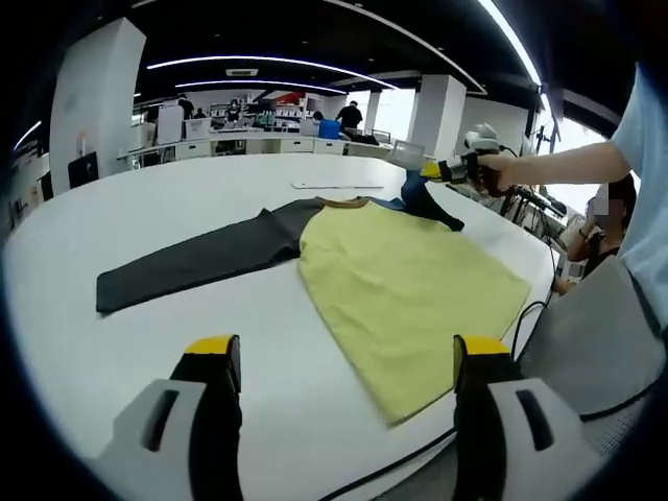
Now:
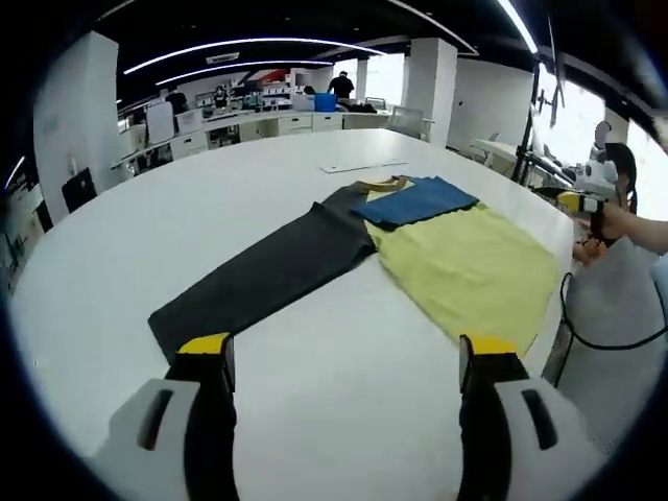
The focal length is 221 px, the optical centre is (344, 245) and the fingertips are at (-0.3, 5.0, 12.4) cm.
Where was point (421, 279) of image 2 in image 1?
[334, 286]
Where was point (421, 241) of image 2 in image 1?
[352, 252]
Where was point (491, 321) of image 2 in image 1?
[408, 343]
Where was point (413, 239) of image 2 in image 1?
[345, 249]
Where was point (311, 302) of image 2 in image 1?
[220, 289]
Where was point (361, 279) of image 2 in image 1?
[273, 277]
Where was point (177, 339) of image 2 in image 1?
[113, 300]
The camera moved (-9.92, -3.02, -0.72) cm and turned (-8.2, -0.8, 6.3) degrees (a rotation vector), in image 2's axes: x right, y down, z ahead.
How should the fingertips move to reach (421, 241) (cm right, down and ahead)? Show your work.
In image 1: (352, 252)
Lens distortion: small
With the camera's turn undone = (352, 252) rotated by (8.2, 0.8, -6.3) degrees = (354, 219)
Shift in x = 354 − 421 = -67 px
Pixels from centre = 354 − 344 = 10 px
Depth = (focal length × move right − pixels from centre × move ahead) / shift = (221 × (-9.92) − 10 × (-0.72)) / (-67) = (-2192.32 − (-7.2)) / (-67) = -2185.12 / (-67) = 32.6 cm
Right of the camera ≈ 11.8 cm
Down from the camera ≈ -0.6 cm
From the fingertips = (right, down, depth) − fingertips = (11.8, -0.6, 32.6) − (-0.3, 5.0, 12.4) = (12.1, -5.6, 20.2) cm
Between the fingers? no
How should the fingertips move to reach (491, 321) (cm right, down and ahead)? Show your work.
In image 1: (408, 343)
Lens distortion: too large to triangulate
Depth by eye ≈ 20.6 cm
Right of the camera ≈ 17.3 cm
Down from the camera ≈ 9.0 cm
From the fingertips = (right, down, depth) − fingertips = (17.3, 9.0, 20.6) − (-0.3, 5.0, 12.4) = (17.6, 4.0, 8.2) cm
Between the fingers? no
